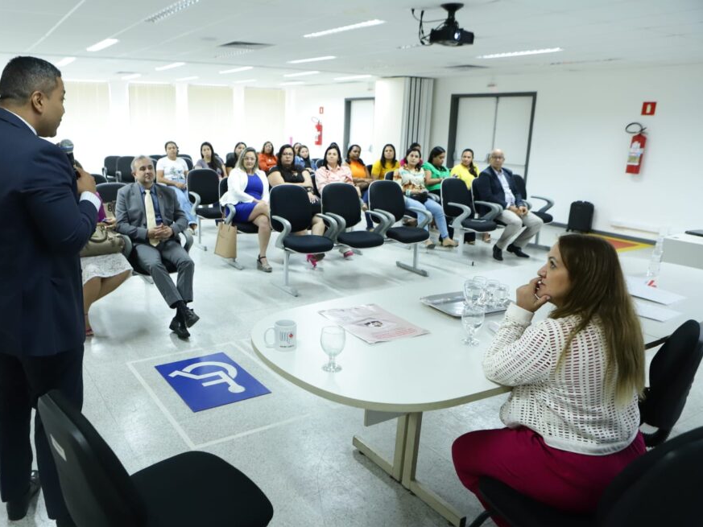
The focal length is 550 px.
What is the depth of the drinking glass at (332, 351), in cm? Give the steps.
Edges: (333, 325), (333, 372)
True size ≈ 15.4 cm
Size in pixels = 372 - 325 = 47 px
Depth = focal length × true size / size in pixels = 550 × 15.4 / 47 = 180.2 cm
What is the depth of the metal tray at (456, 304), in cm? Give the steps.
Edges: (421, 301), (510, 301)
True size ≈ 39.3 cm
Size in pixels = 510 - 421 = 89 px
Depth = focal length × true size / size in pixels = 550 × 39.3 / 89 = 242.9 cm
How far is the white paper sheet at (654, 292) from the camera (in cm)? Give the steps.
Edges: (626, 280), (683, 299)
True size ≈ 29.4 cm
Size in pixels = √((683 - 626)² + (299 - 280)²) = 60 px
Depth = focal length × true size / size in pixels = 550 × 29.4 / 60 = 269.5 cm
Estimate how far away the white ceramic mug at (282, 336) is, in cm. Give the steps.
Edges: (264, 334), (296, 334)
True size ≈ 11.1 cm
Size in pixels = 296 - 264 = 32 px
Depth = focal length × true size / size in pixels = 550 × 11.1 / 32 = 190.8 cm
